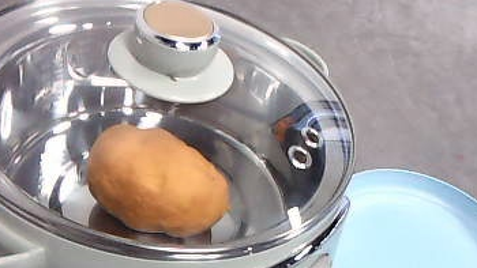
grip width for the orange-brown potato (millimetres): 89
